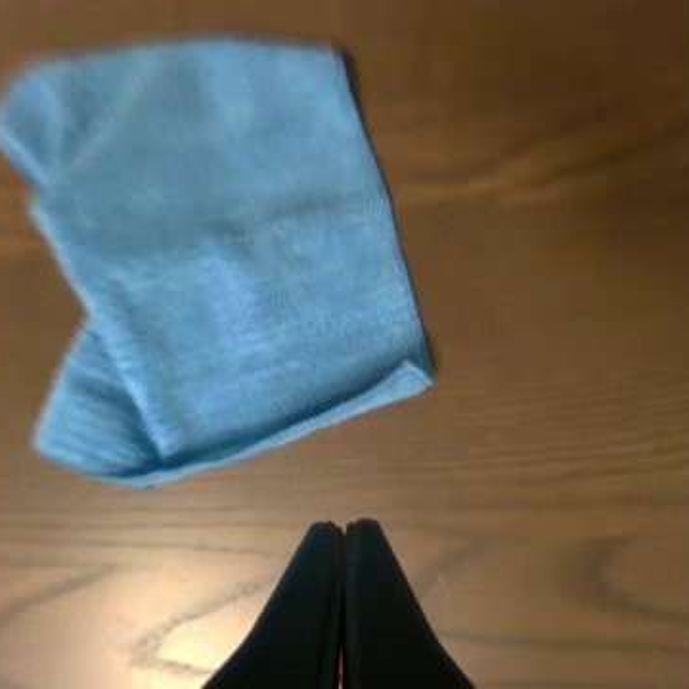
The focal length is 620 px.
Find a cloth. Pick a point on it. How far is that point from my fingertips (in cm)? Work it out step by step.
Where the fingertips would meet: pixel (339, 570), depth ≈ 9.5 cm
Cloth: pixel (222, 249), depth ≈ 31.7 cm
Ahead = object depth - fingertip depth = 31.7 - 9.5 = 22.2 cm
Right of the fingertips ≈ -6.0 cm
Down from the fingertips ≈ -8.2 cm
Distance = sqrt(ahead^2 + right^2 + down^2) = sqrt(22.2^2 + (-6.0)^2 + (-8.2)^2) = 24.4 cm
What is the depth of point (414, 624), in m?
0.067
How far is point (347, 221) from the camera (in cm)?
33.2
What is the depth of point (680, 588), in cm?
31.5
